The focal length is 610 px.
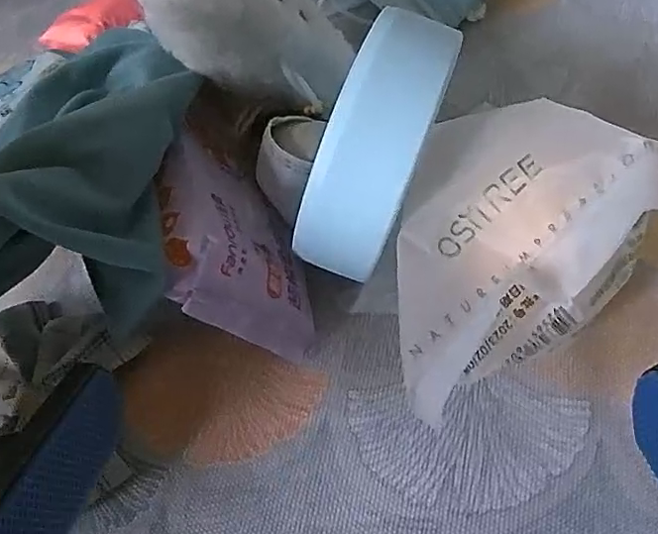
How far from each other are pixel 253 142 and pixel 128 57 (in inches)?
1.83

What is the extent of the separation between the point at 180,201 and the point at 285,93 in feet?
0.138

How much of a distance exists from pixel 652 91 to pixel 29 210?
20.4 cm

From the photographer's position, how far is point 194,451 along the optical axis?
0.150 m

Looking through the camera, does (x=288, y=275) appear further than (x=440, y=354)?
Yes

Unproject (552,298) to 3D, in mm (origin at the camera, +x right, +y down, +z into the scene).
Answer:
(48, 8, 125)

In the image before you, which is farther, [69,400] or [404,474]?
[404,474]

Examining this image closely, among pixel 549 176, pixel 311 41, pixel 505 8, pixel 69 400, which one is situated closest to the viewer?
pixel 69 400

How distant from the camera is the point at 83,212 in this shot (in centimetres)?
13.0

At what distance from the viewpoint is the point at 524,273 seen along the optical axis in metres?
0.124

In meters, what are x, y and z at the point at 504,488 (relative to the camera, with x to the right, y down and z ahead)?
(0.039, 0.052, 0.130)

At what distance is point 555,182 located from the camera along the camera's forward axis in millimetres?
124

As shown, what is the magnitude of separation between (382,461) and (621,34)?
0.632 ft

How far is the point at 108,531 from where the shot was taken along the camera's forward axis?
0.458 ft

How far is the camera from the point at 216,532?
13.6 centimetres

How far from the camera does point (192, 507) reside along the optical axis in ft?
0.463

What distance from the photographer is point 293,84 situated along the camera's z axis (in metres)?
0.154

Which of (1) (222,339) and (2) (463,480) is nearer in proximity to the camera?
(2) (463,480)

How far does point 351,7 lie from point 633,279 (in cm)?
13.8

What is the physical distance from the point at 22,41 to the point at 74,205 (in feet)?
0.824

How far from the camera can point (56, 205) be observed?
0.127 m

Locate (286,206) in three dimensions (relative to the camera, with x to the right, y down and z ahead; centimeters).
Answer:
(-1.1, -1.5, 15.6)

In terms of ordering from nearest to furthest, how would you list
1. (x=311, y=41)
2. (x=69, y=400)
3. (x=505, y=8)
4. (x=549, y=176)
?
(x=69, y=400), (x=549, y=176), (x=311, y=41), (x=505, y=8)
